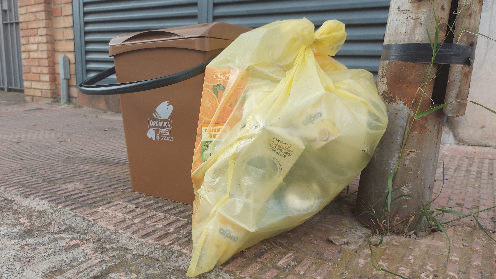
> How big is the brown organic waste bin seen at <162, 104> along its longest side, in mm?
It's 290mm long.
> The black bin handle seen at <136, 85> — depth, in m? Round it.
Somewhere near 0.65m.
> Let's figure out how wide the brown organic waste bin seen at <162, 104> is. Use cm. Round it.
I'd put it at 20cm.
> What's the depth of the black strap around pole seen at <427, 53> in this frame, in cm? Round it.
That's 59cm.
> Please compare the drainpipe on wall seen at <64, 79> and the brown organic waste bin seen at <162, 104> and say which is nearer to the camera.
The closer one is the brown organic waste bin.
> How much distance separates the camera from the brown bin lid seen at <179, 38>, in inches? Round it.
It's 27in away.
